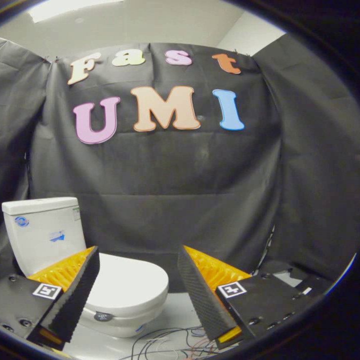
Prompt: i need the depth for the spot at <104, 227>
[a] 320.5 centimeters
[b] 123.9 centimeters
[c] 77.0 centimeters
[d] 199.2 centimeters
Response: c

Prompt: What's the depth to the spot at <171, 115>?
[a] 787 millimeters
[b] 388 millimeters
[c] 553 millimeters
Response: a

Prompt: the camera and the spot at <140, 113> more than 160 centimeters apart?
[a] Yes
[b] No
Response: b

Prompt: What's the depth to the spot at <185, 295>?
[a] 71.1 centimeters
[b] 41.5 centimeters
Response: a

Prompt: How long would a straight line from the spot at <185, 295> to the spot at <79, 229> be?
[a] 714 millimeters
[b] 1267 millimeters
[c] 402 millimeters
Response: a

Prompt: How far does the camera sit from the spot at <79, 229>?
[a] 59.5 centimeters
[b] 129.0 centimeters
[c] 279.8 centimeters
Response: a

